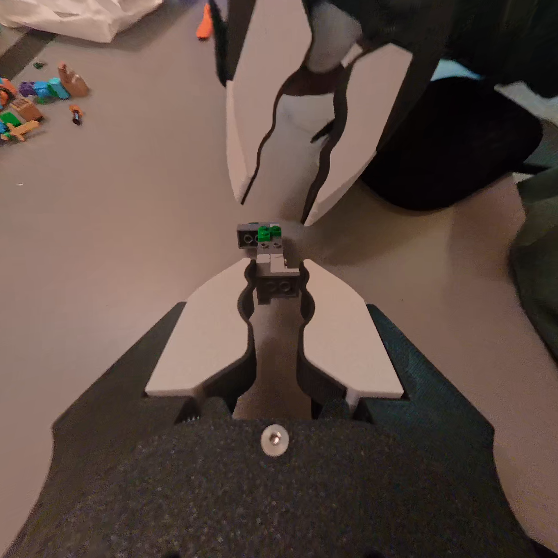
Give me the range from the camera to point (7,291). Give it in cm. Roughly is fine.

Around 18 centimeters.

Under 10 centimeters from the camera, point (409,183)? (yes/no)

No

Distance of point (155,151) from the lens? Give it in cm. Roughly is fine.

Looks like 24 centimeters.

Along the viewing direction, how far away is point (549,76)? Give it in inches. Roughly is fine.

Close to 8 inches.

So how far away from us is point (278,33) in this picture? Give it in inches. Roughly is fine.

Point (278,33) sits about 4 inches away.

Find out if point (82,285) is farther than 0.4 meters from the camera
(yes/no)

No

